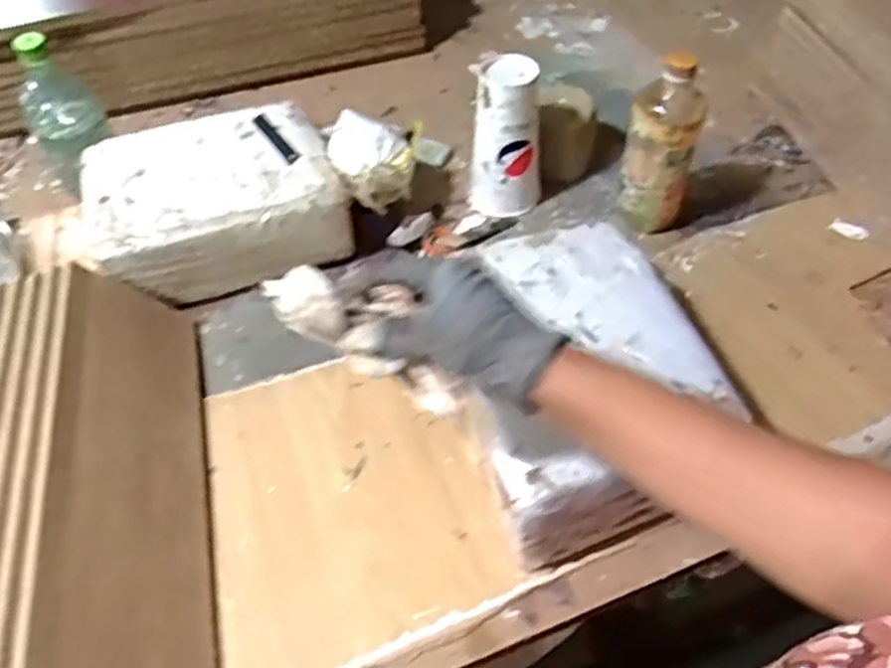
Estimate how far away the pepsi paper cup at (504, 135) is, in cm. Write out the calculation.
Opposite edges: (505, 53), (504, 218)
Physical span ≈ 18.7 cm
Span in pixels = sqrt((505 - 504)^2 + (218 - 53)^2) = 165 px
Focal length ≈ 750 px
Depth = focal length * physical span / span in pixels = 750 * 18.7 / 165 = 85.0 cm
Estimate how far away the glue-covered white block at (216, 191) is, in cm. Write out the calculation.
Opposite edges: (78, 259), (351, 197)
Physical span ≈ 31.3 cm
Span in pixels = sqrt((351 - 78)^2 + (259 - 197)^2) = 280 px
Depth = focal length * physical span / span in pixels = 750 * 31.3 / 280 = 83.8 cm
